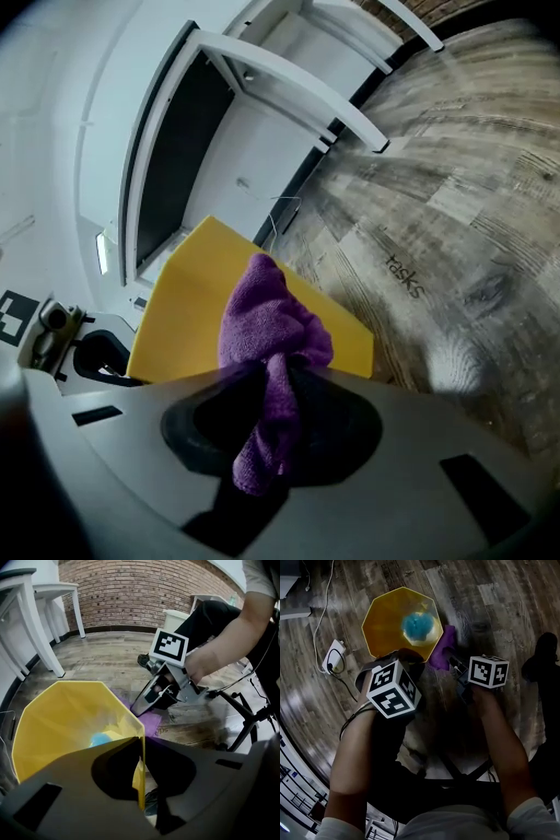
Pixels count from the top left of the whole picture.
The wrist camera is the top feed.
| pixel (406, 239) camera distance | 26.0 cm. |
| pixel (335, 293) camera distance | 38.2 cm. |
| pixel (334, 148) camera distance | 88.9 cm. |
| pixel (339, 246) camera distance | 44.4 cm. |
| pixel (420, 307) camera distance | 19.8 cm. |
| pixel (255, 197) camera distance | 119.9 cm. |
